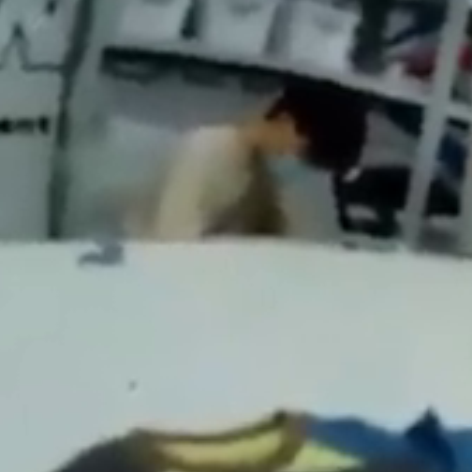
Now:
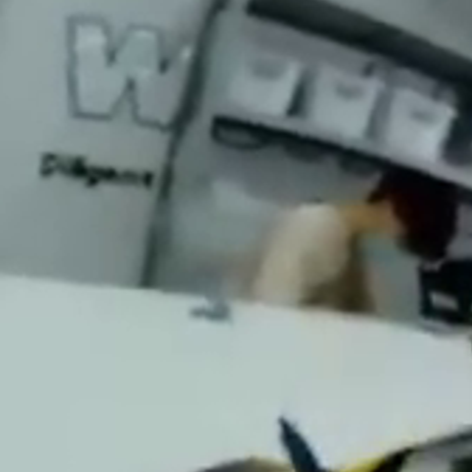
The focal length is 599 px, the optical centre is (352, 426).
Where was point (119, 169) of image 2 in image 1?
[13, 120]
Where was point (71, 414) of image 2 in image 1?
out of view
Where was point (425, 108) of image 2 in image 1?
[328, 18]
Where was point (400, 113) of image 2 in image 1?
[301, 25]
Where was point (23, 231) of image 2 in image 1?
out of view
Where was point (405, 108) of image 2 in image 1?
[307, 19]
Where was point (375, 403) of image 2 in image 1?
[284, 338]
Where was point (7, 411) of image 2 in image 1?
out of view
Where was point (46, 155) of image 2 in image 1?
out of view
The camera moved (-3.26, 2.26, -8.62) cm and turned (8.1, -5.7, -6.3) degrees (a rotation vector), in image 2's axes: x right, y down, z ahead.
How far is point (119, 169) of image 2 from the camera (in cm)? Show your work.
Match in image 1: (13, 120)
Lens distortion: too large to triangulate
Depth ≈ 237.1 cm
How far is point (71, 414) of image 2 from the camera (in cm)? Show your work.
Match in image 1: out of view, so can't triangulate
Depth ≈ 52.5 cm
